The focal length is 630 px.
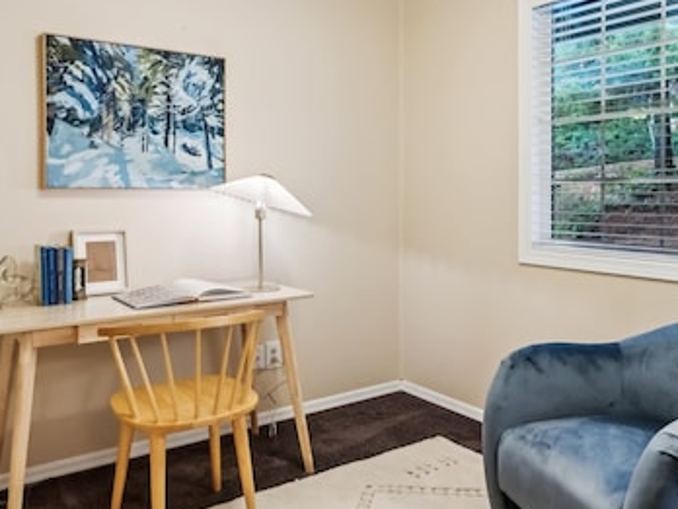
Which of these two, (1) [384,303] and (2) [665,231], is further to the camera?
(1) [384,303]

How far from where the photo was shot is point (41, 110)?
2.62 metres

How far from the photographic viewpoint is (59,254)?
2538mm

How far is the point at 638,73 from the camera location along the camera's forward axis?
257cm

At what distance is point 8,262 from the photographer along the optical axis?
257 centimetres

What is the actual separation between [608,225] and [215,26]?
2059mm

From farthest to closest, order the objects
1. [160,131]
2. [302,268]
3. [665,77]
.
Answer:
[302,268], [160,131], [665,77]

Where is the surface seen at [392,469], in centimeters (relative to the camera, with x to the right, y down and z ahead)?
(23, 90, 276)

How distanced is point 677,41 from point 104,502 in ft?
9.35

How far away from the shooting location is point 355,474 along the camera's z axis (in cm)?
272

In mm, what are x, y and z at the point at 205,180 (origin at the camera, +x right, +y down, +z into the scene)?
(-640, -361, 3055)

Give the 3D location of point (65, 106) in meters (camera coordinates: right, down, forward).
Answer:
(-1.14, -0.62, 2.66)

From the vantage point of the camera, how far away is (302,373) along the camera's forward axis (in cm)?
345

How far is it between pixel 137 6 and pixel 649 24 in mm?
2212

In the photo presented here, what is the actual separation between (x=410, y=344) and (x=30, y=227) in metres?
2.13

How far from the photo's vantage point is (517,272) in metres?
3.10

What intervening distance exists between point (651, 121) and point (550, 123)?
0.51 meters

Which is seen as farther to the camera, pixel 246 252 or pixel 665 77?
pixel 246 252

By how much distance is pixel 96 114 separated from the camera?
2.73m

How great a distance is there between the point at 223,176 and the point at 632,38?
1955 mm

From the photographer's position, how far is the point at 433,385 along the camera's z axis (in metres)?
3.64

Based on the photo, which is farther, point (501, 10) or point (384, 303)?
point (384, 303)

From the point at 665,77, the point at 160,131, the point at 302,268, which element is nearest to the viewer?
the point at 665,77
